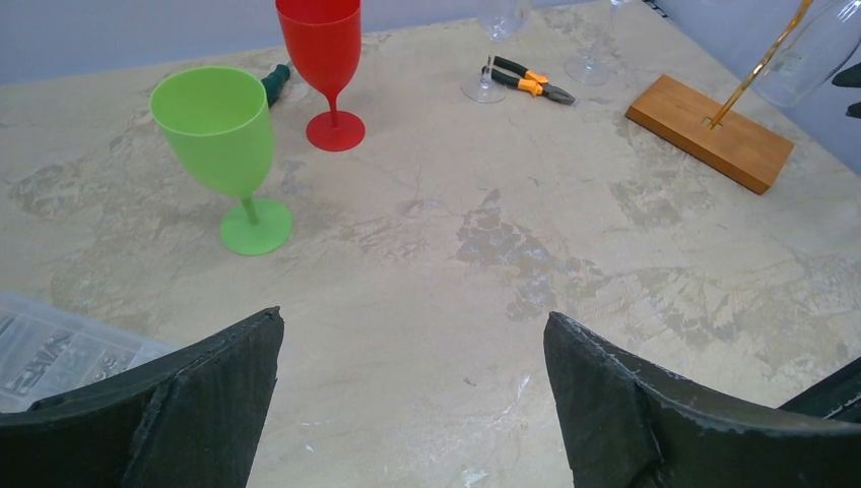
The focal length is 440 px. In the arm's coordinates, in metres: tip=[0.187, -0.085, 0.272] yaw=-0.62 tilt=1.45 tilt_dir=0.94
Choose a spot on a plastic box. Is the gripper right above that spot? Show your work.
Plastic box: pixel (64, 351)
Going straight down, the gripper lands at: (396, 455)
Offset right in the picture ~ -0.263 m
Offset up in the picture ~ 0.063 m
Picture right, in the arm's axes = (cos(yaw), sin(yaw)) = (cos(-0.62), sin(-0.62)) = (0.814, -0.581)
Picture up, in the arm's axes = (-sin(yaw), cos(yaw)) = (0.581, 0.814)
Move = offset right * picture right + offset up * picture up = -0.263 * (0.814, -0.581) + 0.063 * (0.581, 0.814) = (-0.177, 0.204) m
New position = tip + move = (0.187, -0.085) + (-0.177, 0.204) = (0.010, 0.119) m
Length of the move = sqrt((-0.177)**2 + 0.204**2) = 0.270 m
Lined up (within 0.02 m)? 0.270 >= 0.02, so no
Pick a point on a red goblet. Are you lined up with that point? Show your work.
Red goblet: pixel (324, 51)
Going straight down, the gripper lands at: (396, 455)
Offset right in the picture ~ -0.091 m
Offset up in the picture ~ 0.339 m
Picture right, in the arm's axes = (cos(yaw), sin(yaw)) = (cos(-0.62), sin(-0.62)) = (0.814, -0.581)
Picture up, in the arm's axes = (-sin(yaw), cos(yaw)) = (0.581, 0.814)
Move = offset right * picture right + offset up * picture up = -0.091 * (0.814, -0.581) + 0.339 * (0.581, 0.814) = (0.123, 0.329) m
New position = tip + move = (0.187, -0.085) + (0.123, 0.329) = (0.310, 0.244) m
Length of the move = sqrt(0.123**2 + 0.329**2) = 0.351 m
Lined up (within 0.02 m)? 0.351 >= 0.02, so no
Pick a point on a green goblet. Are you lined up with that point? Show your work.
Green goblet: pixel (207, 102)
Going straight down, the gripper lands at: (396, 455)
Offset right in the picture ~ -0.176 m
Offset up in the picture ~ 0.249 m
Picture right, in the arm's axes = (cos(yaw), sin(yaw)) = (cos(-0.62), sin(-0.62)) = (0.814, -0.581)
Picture up, in the arm's axes = (-sin(yaw), cos(yaw)) = (0.581, 0.814)
Move = offset right * picture right + offset up * picture up = -0.176 * (0.814, -0.581) + 0.249 * (0.581, 0.814) = (0.001, 0.305) m
New position = tip + move = (0.187, -0.085) + (0.001, 0.305) = (0.188, 0.220) m
Length of the move = sqrt(0.001**2 + 0.305**2) = 0.305 m
Lined up (within 0.02 m)? 0.305 >= 0.02, so no
